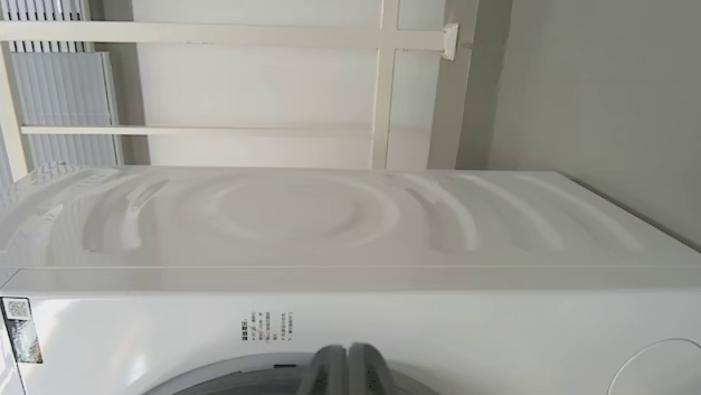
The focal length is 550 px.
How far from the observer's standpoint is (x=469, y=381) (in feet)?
1.48

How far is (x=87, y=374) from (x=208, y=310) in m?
0.11

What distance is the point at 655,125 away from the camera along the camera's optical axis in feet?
2.22

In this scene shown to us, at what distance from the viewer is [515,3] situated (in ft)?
3.56

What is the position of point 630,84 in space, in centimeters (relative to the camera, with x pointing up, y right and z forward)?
(14.1, 35.5, 73.4)

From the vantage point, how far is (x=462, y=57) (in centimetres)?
115.2

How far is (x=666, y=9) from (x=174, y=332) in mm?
641

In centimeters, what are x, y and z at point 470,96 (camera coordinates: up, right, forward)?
(19.8, 23.9, 114.9)

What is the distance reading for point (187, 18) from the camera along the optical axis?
111.9 cm

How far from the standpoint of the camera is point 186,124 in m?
1.18

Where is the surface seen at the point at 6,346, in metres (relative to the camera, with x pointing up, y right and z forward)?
(-0.115, -0.268, 0.404)

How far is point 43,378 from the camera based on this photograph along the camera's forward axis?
1.360 feet

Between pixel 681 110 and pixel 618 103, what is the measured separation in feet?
0.36

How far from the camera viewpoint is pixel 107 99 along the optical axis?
113.5 cm

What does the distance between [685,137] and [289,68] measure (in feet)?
2.51

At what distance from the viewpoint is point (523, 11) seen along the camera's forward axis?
1055 mm
